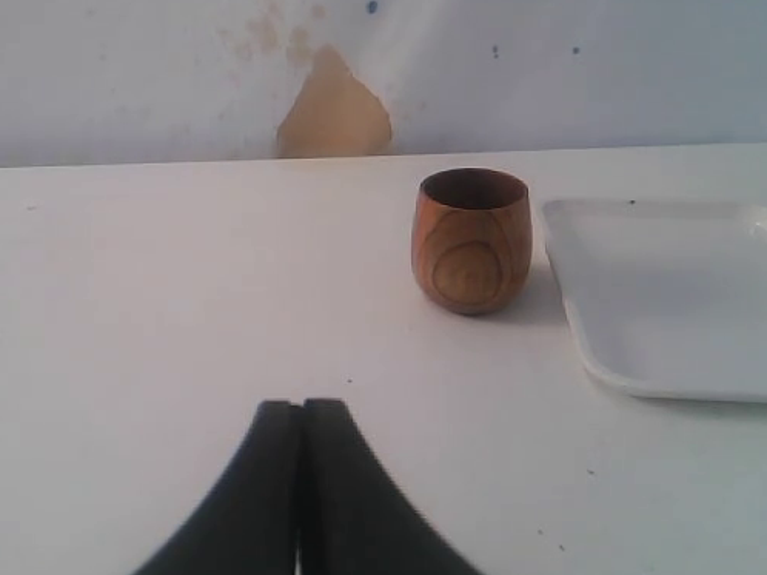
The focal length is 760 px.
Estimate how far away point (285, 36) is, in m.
0.715
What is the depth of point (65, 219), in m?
0.640
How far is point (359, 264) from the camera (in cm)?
54.7
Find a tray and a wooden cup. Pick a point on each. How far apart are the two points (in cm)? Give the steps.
Tray: pixel (676, 304), depth ~ 47.9 cm
Wooden cup: pixel (472, 239), depth ~ 45.3 cm
Offset across the image ~ 13.9 cm
Depth offset = 47.9 - 45.3 = 2.6 cm
Total distance = sqrt(offset across the image**2 + depth offset**2) = sqrt(13.9**2 + 2.6**2) = 14.1 cm
